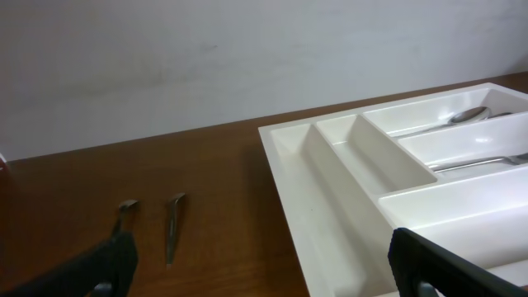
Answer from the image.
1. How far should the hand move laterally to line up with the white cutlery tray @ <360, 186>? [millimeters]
right: 105 millimeters
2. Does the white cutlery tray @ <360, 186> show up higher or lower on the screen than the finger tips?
higher
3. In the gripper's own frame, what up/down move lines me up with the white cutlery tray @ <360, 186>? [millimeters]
down: 95 millimeters
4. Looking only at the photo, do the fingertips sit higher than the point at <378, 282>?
yes
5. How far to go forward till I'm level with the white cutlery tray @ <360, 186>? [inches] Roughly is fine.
7 inches
